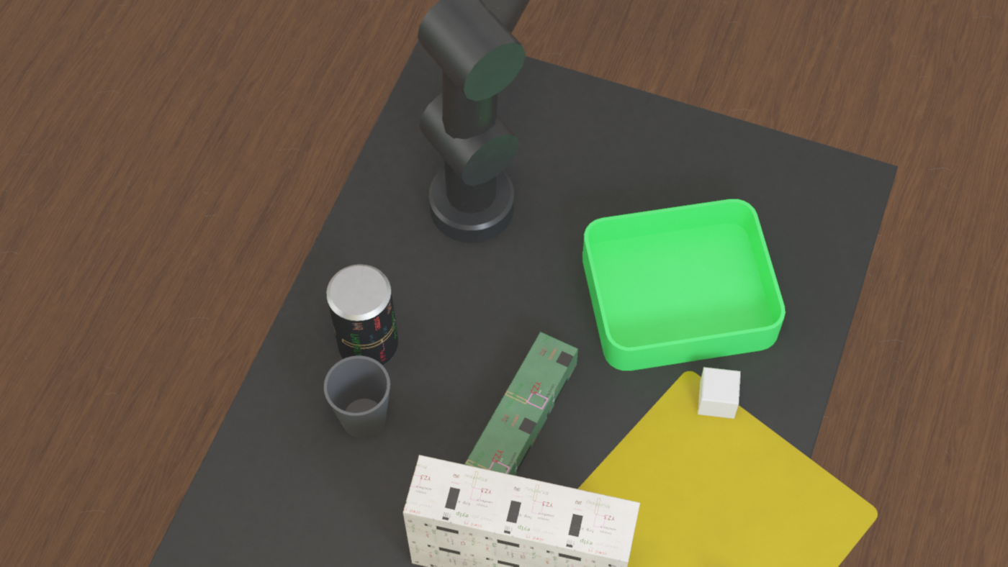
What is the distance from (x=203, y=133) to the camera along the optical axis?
2.648 meters

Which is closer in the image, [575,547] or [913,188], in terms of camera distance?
[575,547]

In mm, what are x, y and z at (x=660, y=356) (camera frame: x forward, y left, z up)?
(1605, -168, -78)

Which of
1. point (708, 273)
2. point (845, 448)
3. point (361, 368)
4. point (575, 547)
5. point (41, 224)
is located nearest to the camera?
point (575, 547)

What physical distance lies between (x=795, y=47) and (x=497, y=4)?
54.06 inches

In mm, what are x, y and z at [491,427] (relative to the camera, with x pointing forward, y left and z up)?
(1548, 13, -149)

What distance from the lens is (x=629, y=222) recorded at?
1.674 metres

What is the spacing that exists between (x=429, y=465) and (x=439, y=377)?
0.718 feet

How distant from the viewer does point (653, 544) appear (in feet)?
5.007

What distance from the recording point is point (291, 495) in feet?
5.101

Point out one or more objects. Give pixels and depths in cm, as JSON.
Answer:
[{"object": "can", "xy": [363, 313], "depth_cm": 152.1}]

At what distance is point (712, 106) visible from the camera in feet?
8.764

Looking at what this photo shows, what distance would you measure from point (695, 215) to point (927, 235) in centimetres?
98.9

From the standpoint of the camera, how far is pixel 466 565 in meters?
1.484

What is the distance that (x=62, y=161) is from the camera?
2620 mm

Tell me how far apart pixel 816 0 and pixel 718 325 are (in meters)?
1.324

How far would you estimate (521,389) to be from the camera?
156.9cm

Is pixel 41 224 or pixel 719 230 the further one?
pixel 41 224
